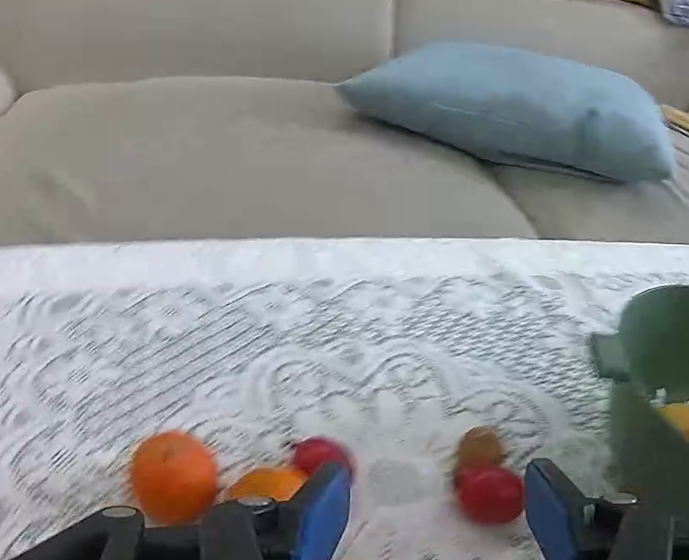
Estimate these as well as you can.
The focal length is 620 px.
In camera coordinates, the table located at <17, 370> has a depth of 36 centimeters.
Depth comparison of the sofa located at <233, 137> and the spot at pixel <643, 402>: the farther is the sofa located at <233, 137>.
Between the spot at pixel <52, 350> and the spot at pixel <491, 282>, the object deeper in the scene is the spot at pixel <491, 282>.
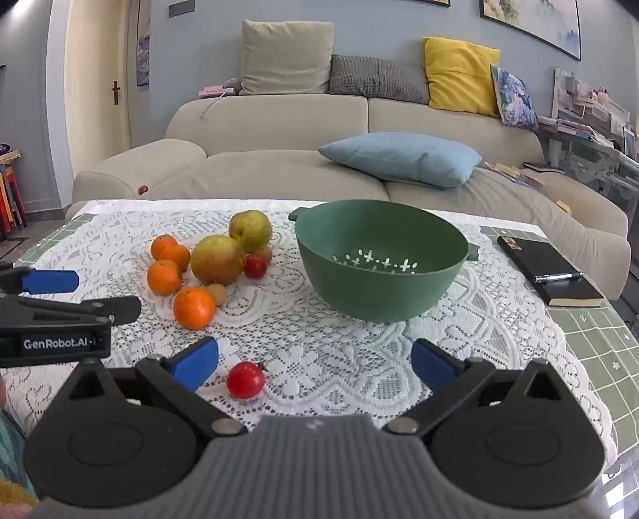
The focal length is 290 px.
In camera coordinates, the blue cushion located at <403, 157> has a depth of 77 centimeters.
Depth comparison of the yellow cushion located at <459, 76> and the pen located at <559, 276>: the farther is the yellow cushion.
Between the lone red fruit located at <246, 380> and the spot at pixel <391, 66>, the object deeper in the scene is the spot at pixel <391, 66>.
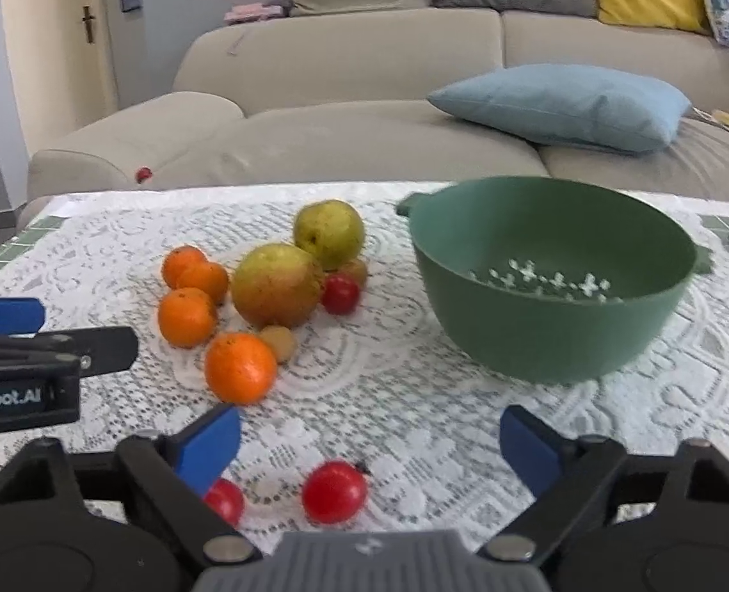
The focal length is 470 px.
In camera coordinates, the spot at pixel <296, 79> has a depth of 128 centimeters.
Depth comparison of the bowl located at <557, 326> and the spot at pixel <196, 203>: the farther is the spot at pixel <196, 203>.
Between the spot at pixel <378, 304> and the spot at pixel <534, 90>, the object deeper in the scene is the spot at pixel <534, 90>.
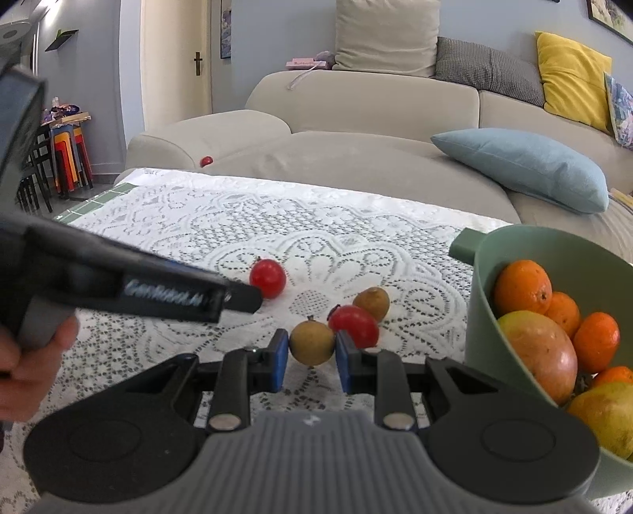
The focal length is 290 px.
In camera coordinates, the green bowl located at <481, 316> has a depth of 11 centimeters.
Depth comparison of the spot at pixel <262, 376> and the tan round fruit located at <311, 342>: the farther is the tan round fruit located at <311, 342>.
Between the spot at pixel <220, 185> and the spot at pixel <309, 151>, the object deeper in the scene is the spot at pixel <309, 151>.
